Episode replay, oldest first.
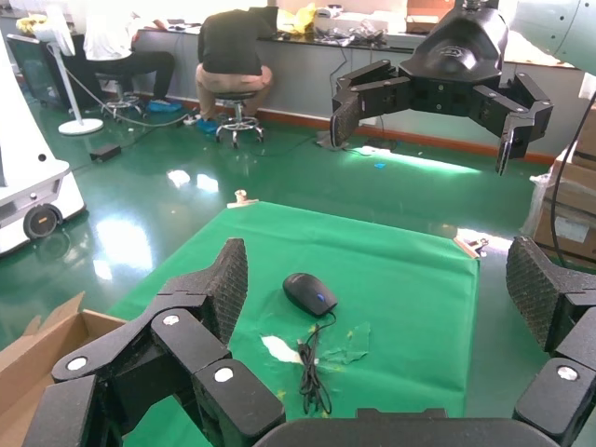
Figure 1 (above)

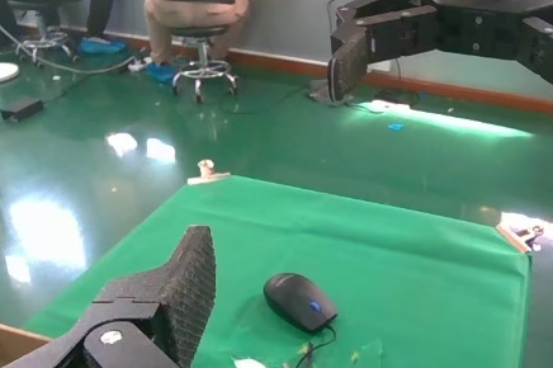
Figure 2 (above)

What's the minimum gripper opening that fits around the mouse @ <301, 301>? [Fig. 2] 5.8cm
